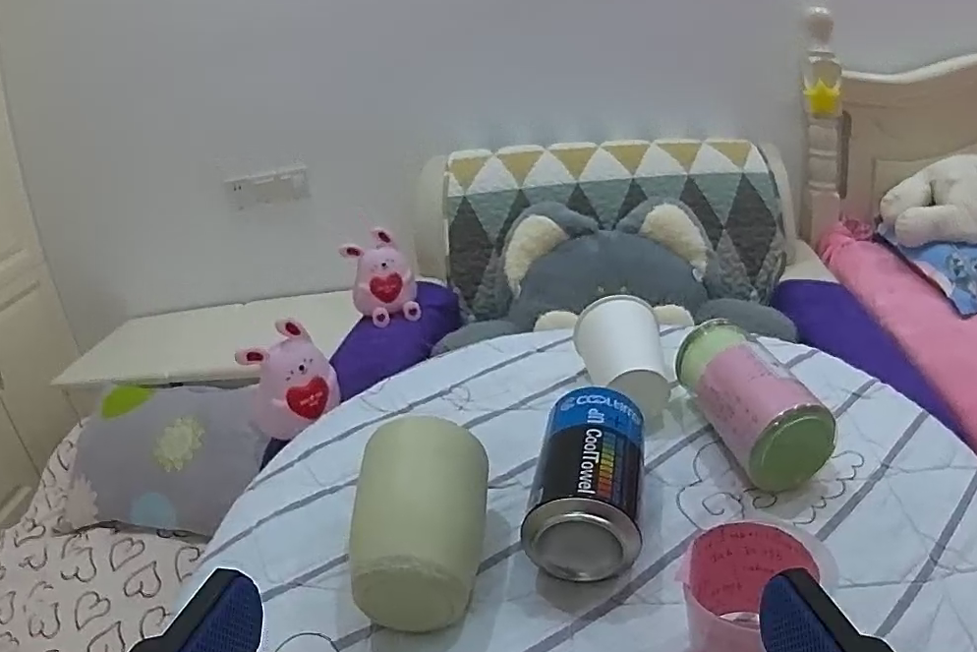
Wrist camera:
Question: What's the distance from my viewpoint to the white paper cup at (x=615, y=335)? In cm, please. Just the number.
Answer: 45.0

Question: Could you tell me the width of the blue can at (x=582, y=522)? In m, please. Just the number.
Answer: 0.058

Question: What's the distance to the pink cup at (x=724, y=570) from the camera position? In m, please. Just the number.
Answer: 0.250

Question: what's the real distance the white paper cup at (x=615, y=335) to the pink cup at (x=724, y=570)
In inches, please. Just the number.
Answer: 9.3

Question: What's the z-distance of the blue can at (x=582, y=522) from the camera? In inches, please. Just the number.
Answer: 11.7

